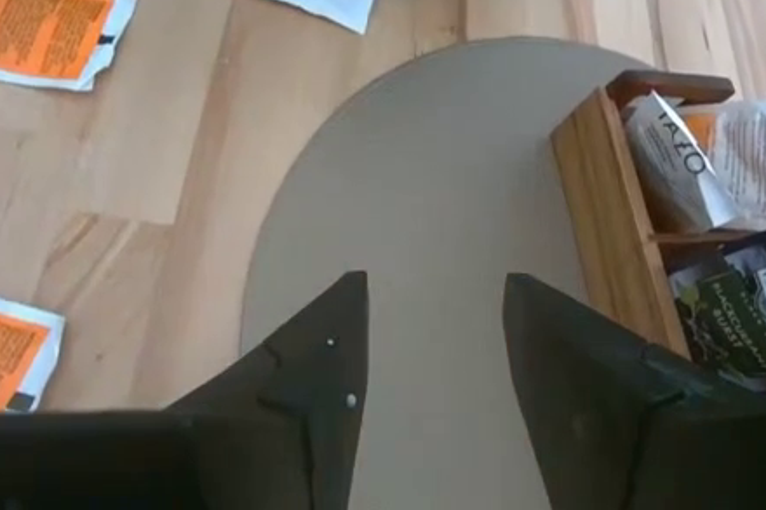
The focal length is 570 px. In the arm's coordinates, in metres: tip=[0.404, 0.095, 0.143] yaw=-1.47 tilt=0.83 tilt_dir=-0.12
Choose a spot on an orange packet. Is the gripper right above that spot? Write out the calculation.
Orange packet: pixel (25, 28)
Where the gripper would land: (333, 391)
Gap right in the picture ≈ -0.159 m
Gap up in the picture ≈ 0.160 m
Picture right, in the arm's axes = (cos(yaw), sin(yaw)) = (cos(-1.47), sin(-1.47)) = (0.101, -0.995)
Picture up, in the arm's axes = (-sin(yaw), cos(yaw)) = (0.995, 0.101)
Move = gap right * picture right + gap up * picture up = -0.159 * (0.101, -0.995) + 0.160 * (0.995, 0.101) = (0.143, 0.174) m
Target = tip + move = (0.404, 0.095) + (0.143, 0.174) = (0.547, 0.269) m
Length of the move = sqrt(0.143^2 + 0.174^2) = 0.225 m
Lined up (within 0.02 m)? 0.225 >= 0.02, so no
